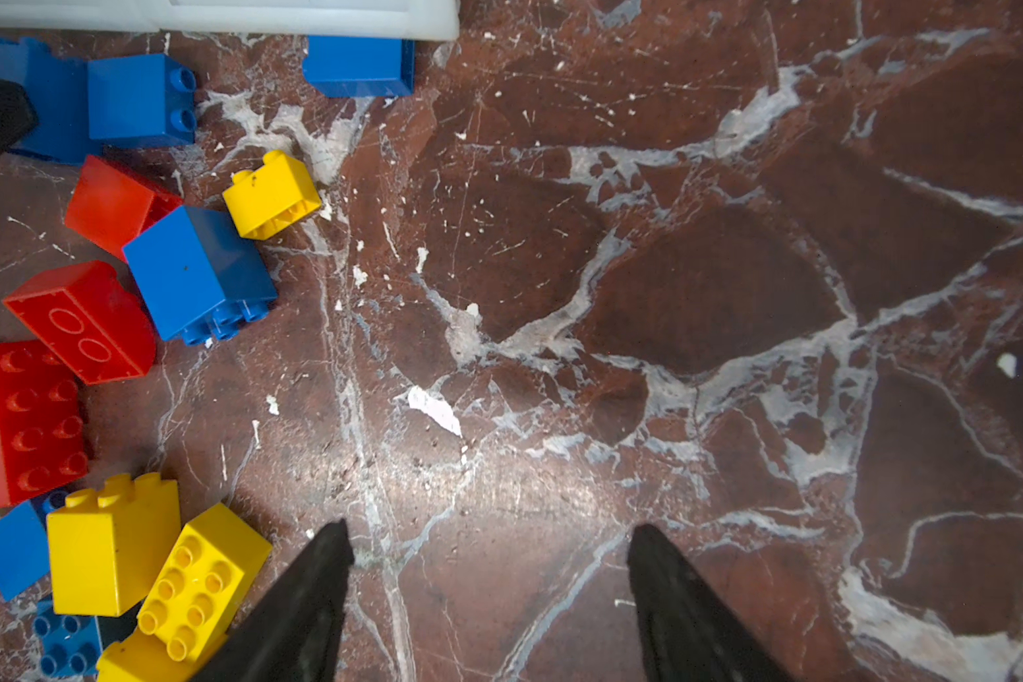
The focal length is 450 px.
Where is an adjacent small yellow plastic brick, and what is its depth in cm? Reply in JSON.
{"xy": [220, 551], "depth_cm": 18.4}
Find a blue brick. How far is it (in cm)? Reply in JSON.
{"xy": [198, 271], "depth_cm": 16.8}
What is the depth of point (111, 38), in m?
0.21
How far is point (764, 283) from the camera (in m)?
0.16
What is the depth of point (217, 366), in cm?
20.4
